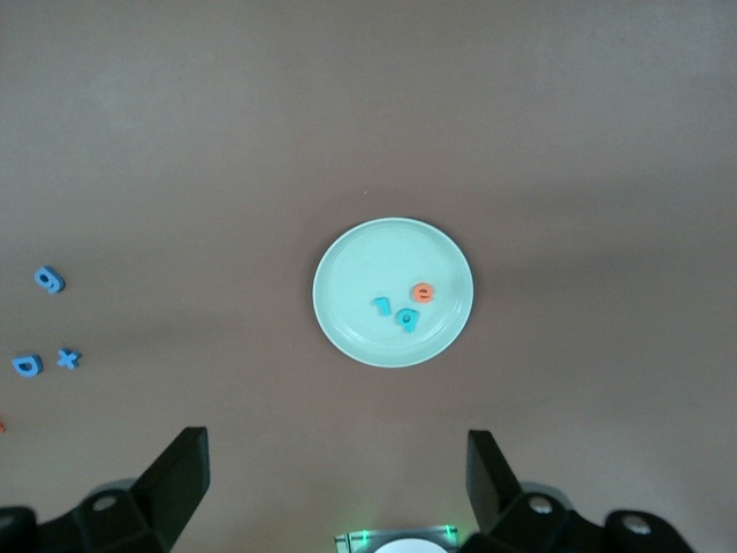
> fingertips to the blue plate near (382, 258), forward component along the gripper's axis only? (Unit: m) Tell me briefly.
0.401 metres more.
> Which way should you move, and how far in each direction, so you point directly at the blue plate? (Unit: m) Answer in a sentence.
Shift it 0.029 metres to the right and 0.038 metres up.
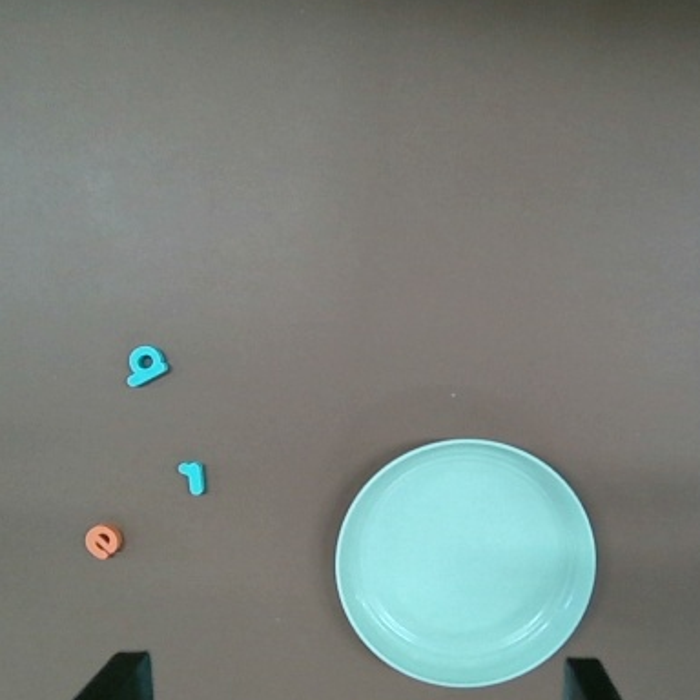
> fingertips to the green plate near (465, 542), forward component along the gripper's axis only? (Unit: m) Tell me briefly.
0.384 metres more.
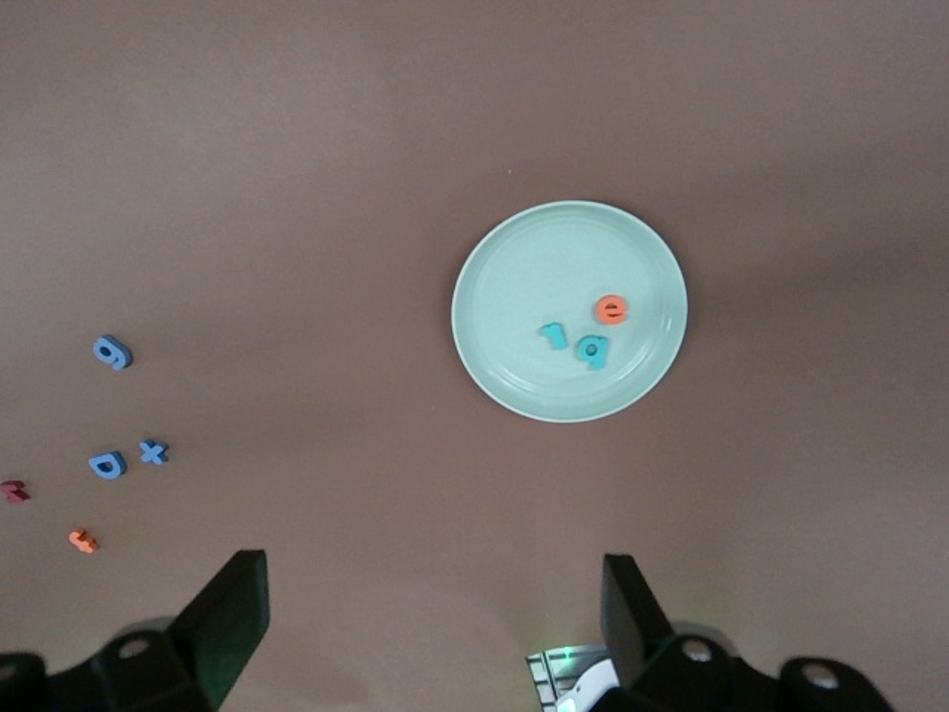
> fingertips to the blue plate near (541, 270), forward component along the gripper's axis only? (Unit: m) Tell me briefly.
0.343 metres more.
